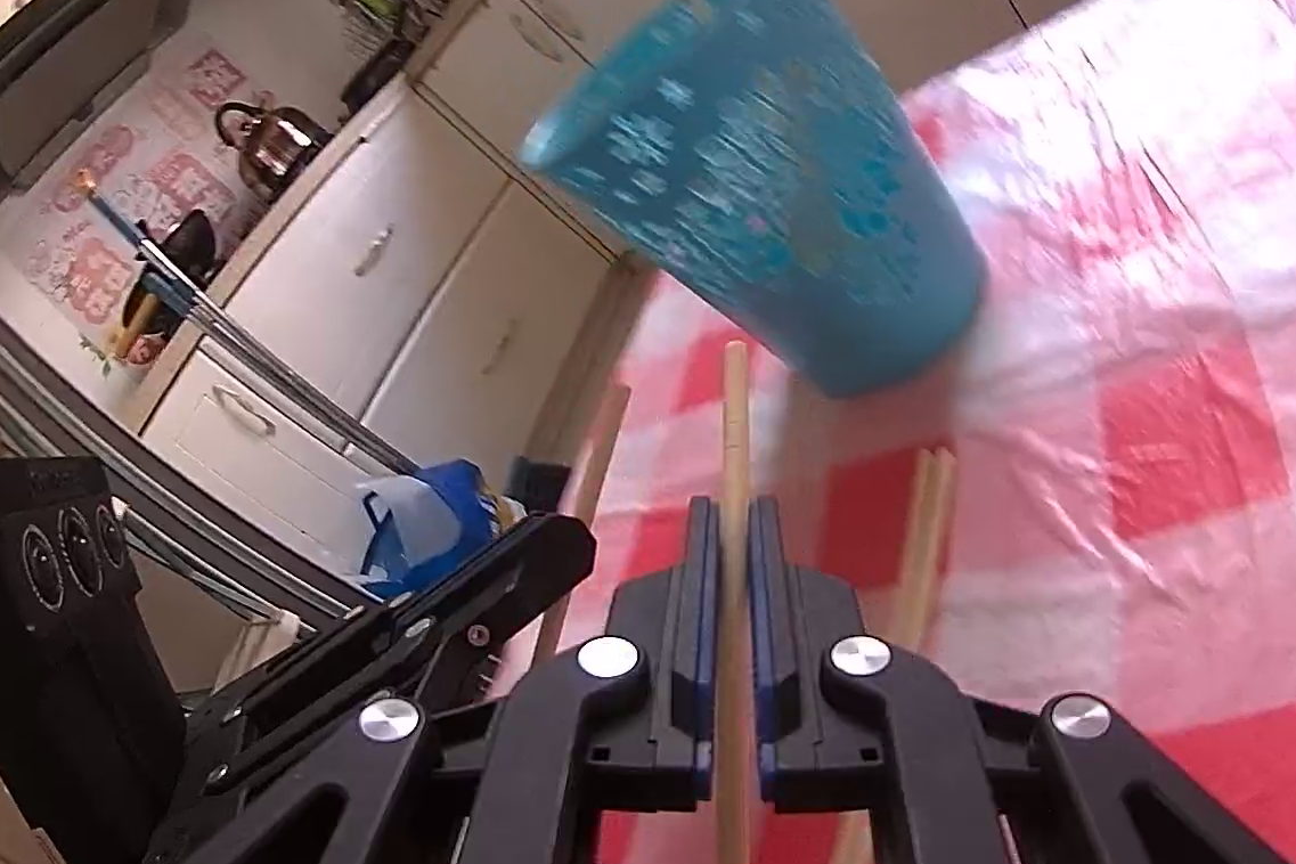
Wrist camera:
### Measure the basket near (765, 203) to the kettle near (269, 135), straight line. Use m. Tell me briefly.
~1.691 metres

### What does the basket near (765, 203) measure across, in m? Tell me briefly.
That'd be about 0.102 metres.

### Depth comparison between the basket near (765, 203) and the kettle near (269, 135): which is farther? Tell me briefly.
The kettle, it's more distant.

